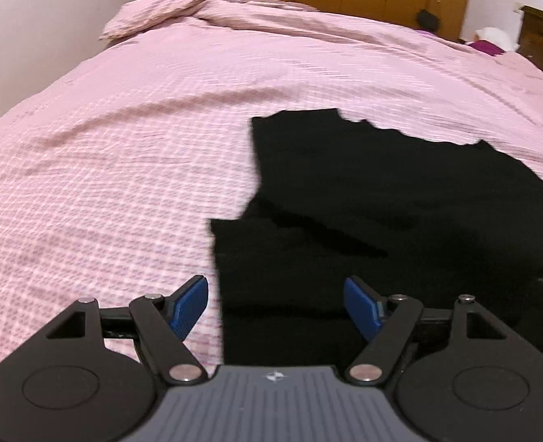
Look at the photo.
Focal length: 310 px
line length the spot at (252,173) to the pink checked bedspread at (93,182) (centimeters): 16.7
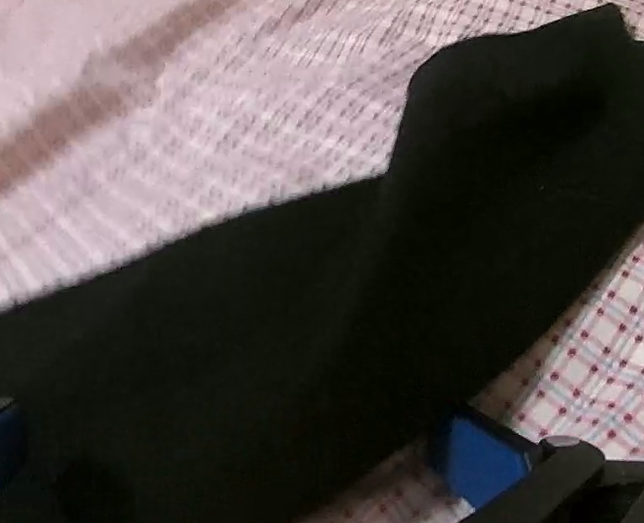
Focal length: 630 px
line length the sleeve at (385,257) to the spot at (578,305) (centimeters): 5.3
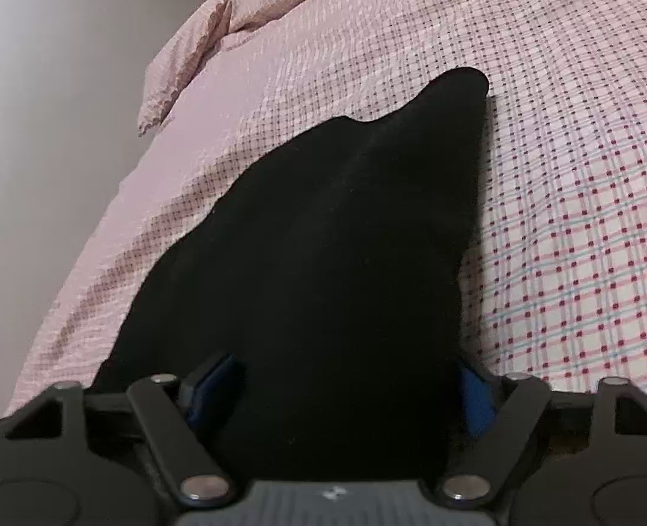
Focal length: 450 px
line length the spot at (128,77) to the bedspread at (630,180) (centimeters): 230.6
